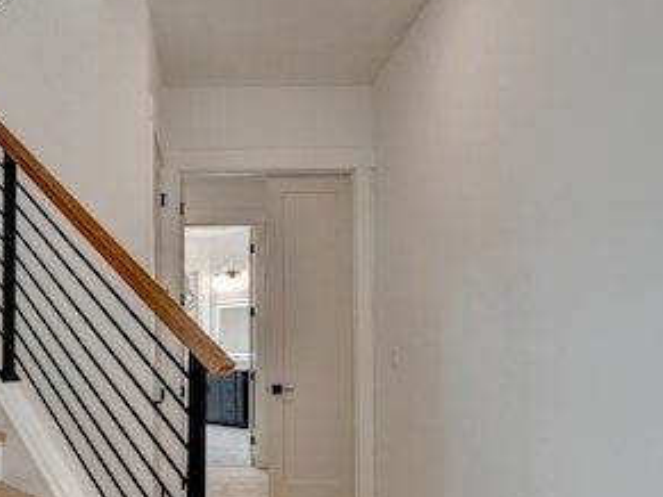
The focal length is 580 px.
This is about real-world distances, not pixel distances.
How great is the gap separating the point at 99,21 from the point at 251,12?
0.74 m

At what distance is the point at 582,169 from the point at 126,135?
1.90 metres

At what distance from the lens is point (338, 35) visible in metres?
3.35

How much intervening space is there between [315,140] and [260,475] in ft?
9.47

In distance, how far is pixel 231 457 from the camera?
558 cm

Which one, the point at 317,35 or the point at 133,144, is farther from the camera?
the point at 317,35

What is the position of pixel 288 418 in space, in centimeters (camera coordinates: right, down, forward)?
(-31, 114, 373)

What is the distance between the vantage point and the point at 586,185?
1846 mm

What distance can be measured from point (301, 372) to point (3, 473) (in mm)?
2347

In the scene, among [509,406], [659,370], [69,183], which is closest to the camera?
[659,370]

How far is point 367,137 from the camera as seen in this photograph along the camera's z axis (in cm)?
397

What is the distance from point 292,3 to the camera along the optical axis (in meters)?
3.00

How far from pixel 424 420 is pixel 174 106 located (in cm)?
244

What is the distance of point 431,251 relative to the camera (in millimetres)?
2922

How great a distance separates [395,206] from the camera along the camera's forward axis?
11.5ft

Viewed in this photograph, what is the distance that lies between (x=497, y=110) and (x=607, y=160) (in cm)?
68

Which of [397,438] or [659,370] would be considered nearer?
[659,370]

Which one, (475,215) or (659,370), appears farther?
(475,215)

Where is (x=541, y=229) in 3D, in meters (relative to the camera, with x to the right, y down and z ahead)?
(0.64, -0.04, 2.05)

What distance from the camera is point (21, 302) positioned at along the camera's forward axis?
2.61m

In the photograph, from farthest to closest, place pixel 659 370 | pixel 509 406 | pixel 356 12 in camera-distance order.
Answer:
pixel 356 12
pixel 509 406
pixel 659 370

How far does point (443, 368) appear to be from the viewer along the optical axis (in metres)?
2.71

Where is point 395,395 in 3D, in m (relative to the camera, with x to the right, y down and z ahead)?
(0.33, 0.85, 3.32)
